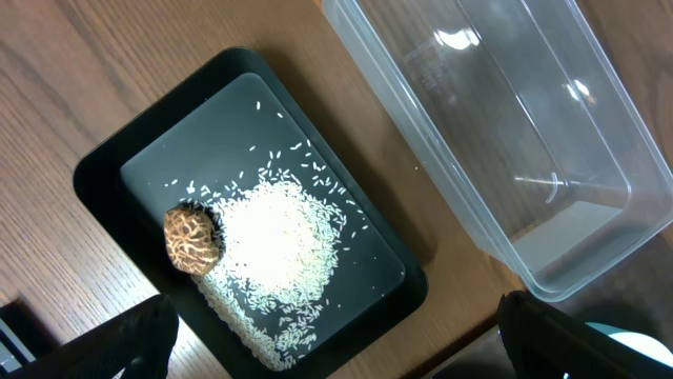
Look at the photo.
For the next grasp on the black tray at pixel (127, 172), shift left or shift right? I'm going with left.
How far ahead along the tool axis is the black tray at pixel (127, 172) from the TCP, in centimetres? Still 21.7 centimetres.
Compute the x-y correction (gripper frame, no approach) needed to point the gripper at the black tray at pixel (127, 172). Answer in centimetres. It's 19.5 centimetres left and 5.0 centimetres down.
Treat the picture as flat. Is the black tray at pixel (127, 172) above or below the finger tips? The black tray at pixel (127, 172) appears above the finger tips in the picture.
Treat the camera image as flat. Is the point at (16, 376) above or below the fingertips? In the camera image, the point at (16, 376) is below the fingertips.
